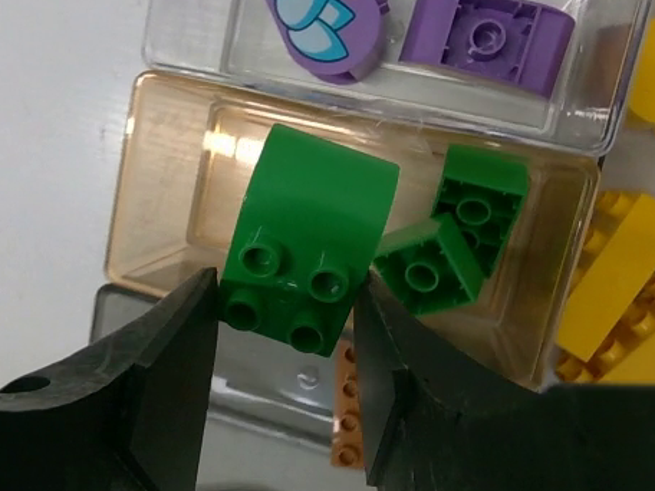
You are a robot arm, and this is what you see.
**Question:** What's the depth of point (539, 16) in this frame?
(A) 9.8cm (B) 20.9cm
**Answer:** (B)

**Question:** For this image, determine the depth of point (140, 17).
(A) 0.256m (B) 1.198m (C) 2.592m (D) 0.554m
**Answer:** (A)

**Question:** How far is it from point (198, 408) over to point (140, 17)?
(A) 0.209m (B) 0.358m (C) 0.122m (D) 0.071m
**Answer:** (A)

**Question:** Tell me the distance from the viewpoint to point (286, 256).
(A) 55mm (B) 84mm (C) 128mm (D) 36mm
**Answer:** (C)

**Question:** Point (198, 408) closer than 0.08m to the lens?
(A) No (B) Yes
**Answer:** (A)

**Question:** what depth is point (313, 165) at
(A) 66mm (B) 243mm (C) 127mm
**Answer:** (C)

